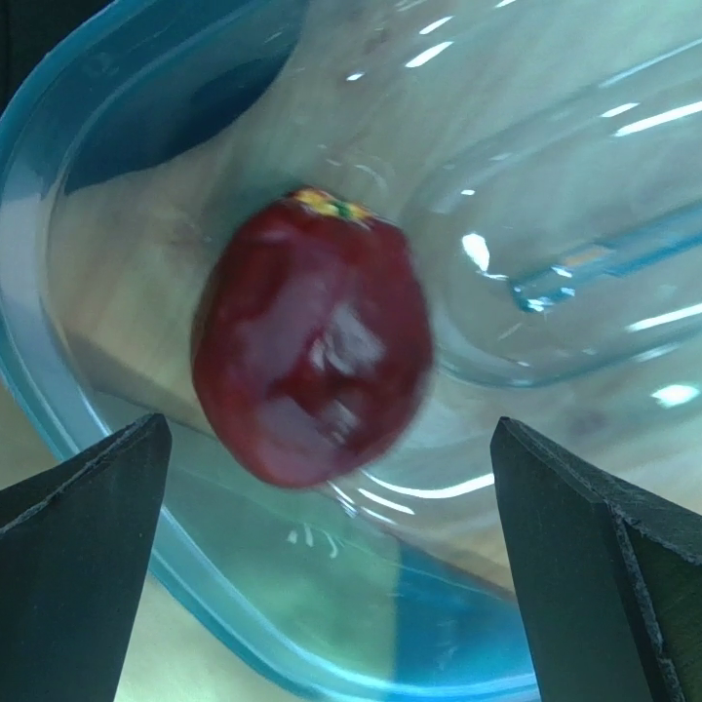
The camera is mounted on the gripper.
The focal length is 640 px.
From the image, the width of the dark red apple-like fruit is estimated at 7.8 centimeters.
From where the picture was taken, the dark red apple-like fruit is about 19.1 centimeters away.
